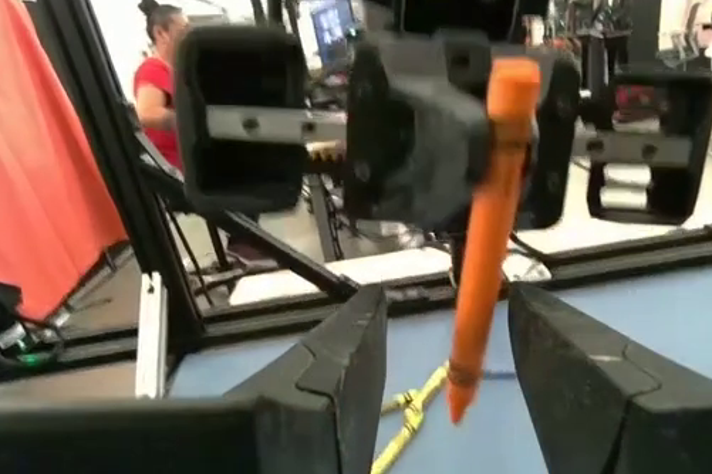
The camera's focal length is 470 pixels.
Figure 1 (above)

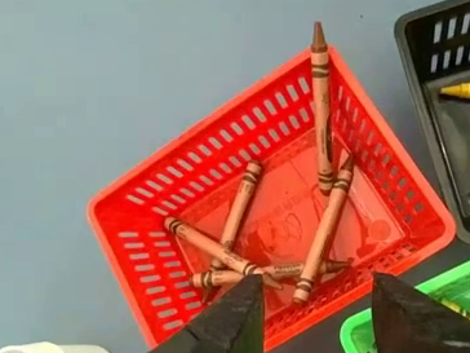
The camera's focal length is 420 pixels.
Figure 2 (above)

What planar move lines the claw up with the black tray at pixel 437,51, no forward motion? 7.2 cm to the right, then 6.3 cm up
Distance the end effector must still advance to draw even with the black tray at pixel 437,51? around 13.9 cm
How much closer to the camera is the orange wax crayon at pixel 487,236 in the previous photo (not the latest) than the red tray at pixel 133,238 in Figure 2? 13.5 cm
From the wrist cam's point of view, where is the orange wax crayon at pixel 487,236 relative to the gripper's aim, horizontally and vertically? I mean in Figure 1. 0.8 cm to the right, then 2.1 cm up
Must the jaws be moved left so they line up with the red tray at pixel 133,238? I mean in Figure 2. yes
